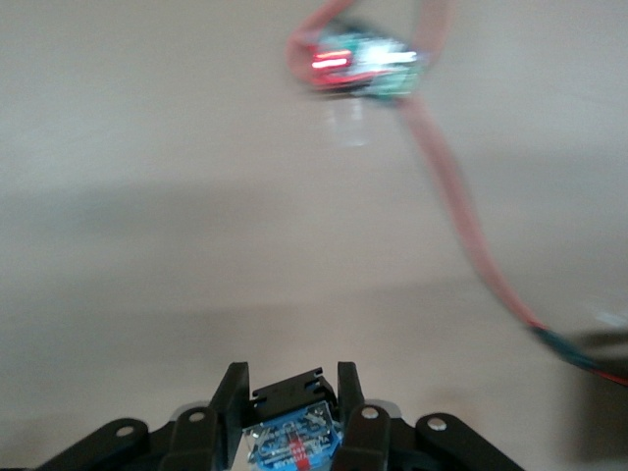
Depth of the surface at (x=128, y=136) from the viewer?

around 9.1 inches

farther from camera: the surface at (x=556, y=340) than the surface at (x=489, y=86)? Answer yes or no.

yes

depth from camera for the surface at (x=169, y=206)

around 9.5 inches

